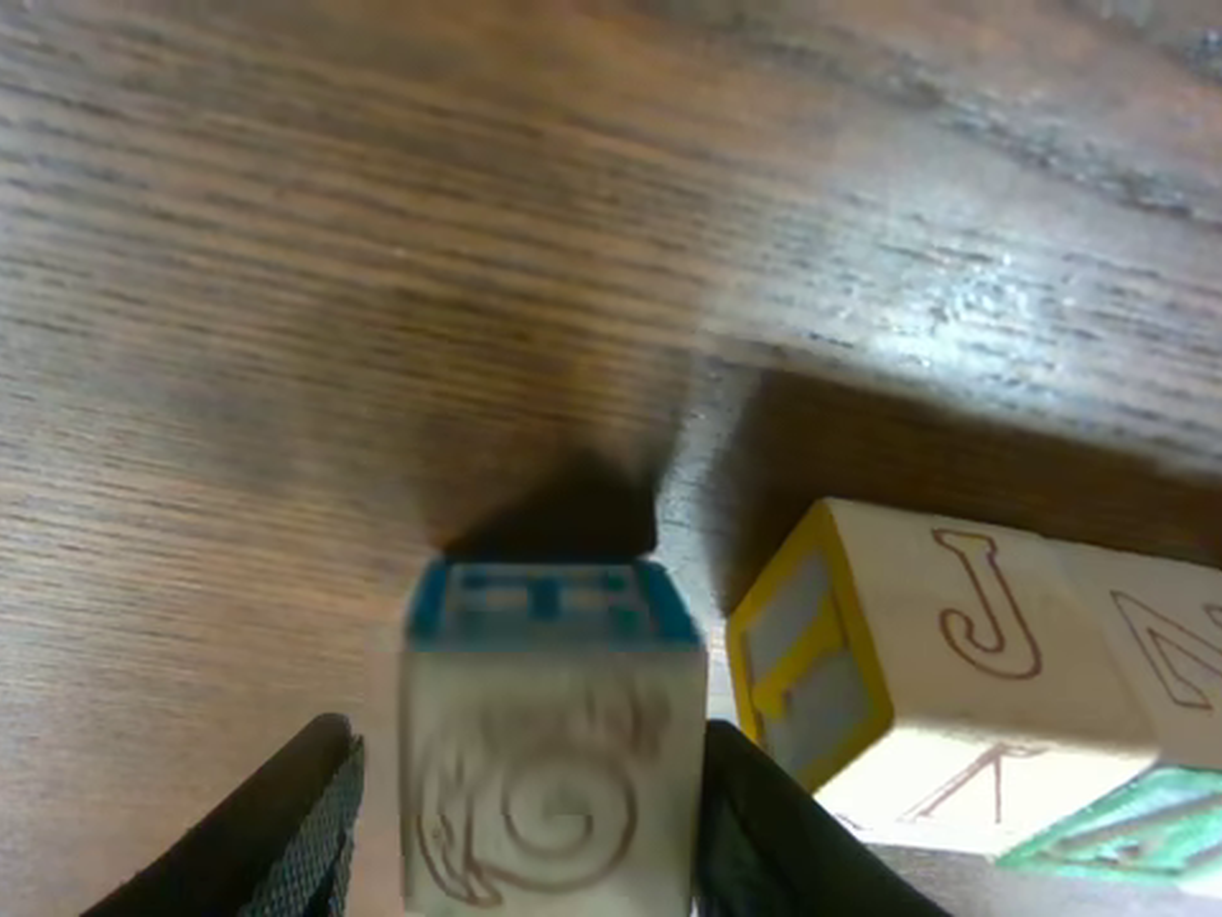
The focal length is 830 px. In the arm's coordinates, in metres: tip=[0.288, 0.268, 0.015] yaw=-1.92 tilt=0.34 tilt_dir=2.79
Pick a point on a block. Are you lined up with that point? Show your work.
Block: pixel (551, 668)
Where the gripper would land: (519, 594)
Error right in the picture ≈ 0.003 m
Error up in the picture ≈ 0.022 m (measured in the arm's xy plane; from this camera angle, the point appears below the landing spot)
Picture right, in the arm's axes = (cos(yaw), sin(yaw)) = (cos(-1.92), sin(-1.92)) = (-0.342, -0.940)
Picture up, in the arm's axes = (-sin(yaw), cos(yaw)) = (0.940, -0.342)
Move = error right × picture right + error up × picture up = 0.003 × (-0.342, -0.940) + 0.022 × (0.940, -0.342) = (0.020, -0.010) m
Target = tip + move = (0.288, 0.268) + (0.020, -0.010) = (0.308, 0.258) m
Distance to move = √(0.020² + (-0.010)²) = 0.022 m
Lined up (within 0.02 m)? 0.022 ≥ 0.02, so no
